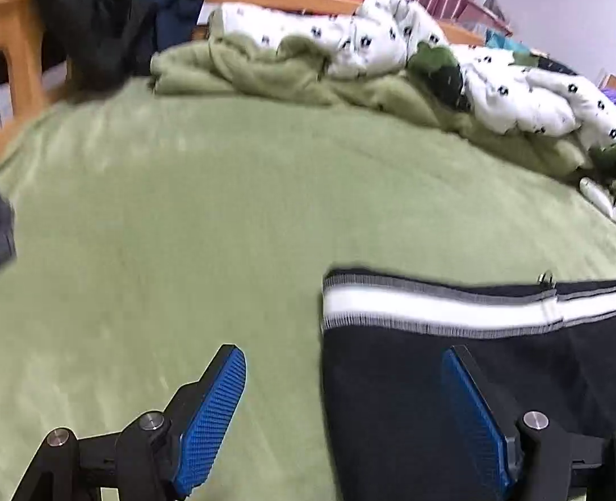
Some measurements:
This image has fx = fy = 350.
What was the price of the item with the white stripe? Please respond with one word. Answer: Unknown
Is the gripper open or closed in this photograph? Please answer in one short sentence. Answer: The gripper is open.
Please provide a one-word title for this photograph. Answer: Bedding
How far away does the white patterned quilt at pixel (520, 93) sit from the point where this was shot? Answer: around 64.8 cm
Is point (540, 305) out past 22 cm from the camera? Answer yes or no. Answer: yes
